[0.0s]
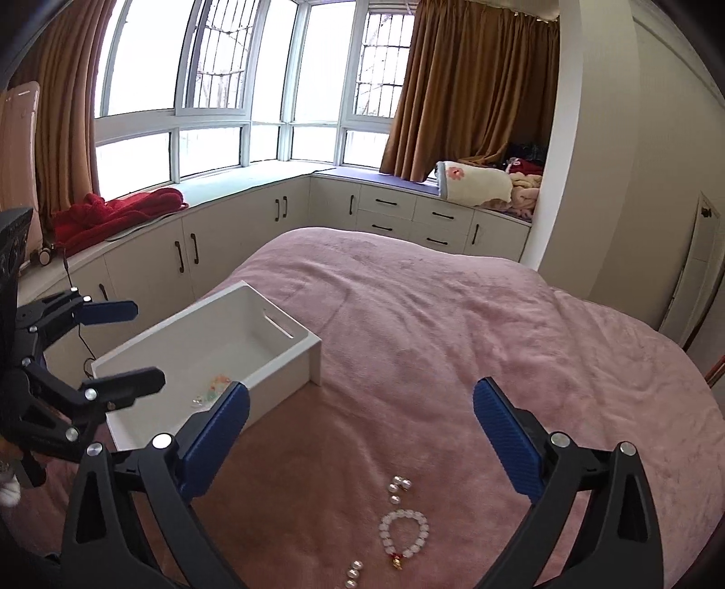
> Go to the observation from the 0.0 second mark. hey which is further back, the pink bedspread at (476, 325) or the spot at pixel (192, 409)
The pink bedspread at (476, 325) is further.
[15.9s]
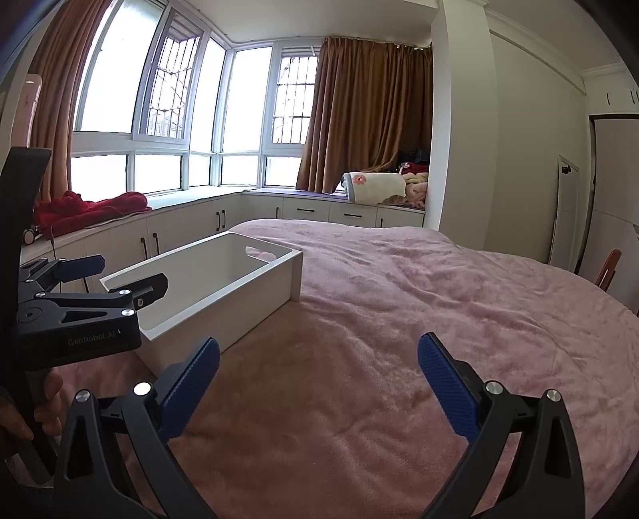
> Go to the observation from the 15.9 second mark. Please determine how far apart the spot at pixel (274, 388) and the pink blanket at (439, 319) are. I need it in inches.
~12.3 inches
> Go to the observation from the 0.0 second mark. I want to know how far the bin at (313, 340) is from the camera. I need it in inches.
Its depth is about 13.6 inches.
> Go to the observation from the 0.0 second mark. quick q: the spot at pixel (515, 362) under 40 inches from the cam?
Yes
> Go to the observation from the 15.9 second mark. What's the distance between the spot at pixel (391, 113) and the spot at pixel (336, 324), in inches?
Roughly 84.8 inches.
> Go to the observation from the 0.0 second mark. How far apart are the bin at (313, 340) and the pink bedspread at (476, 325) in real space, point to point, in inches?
14.1 inches or so.
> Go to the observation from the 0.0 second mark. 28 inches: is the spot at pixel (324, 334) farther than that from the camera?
No
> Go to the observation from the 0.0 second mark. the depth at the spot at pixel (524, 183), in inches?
That's 53.8 inches.
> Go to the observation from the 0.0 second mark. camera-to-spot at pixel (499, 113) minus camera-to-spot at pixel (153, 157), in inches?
Looks like 13.6 inches.
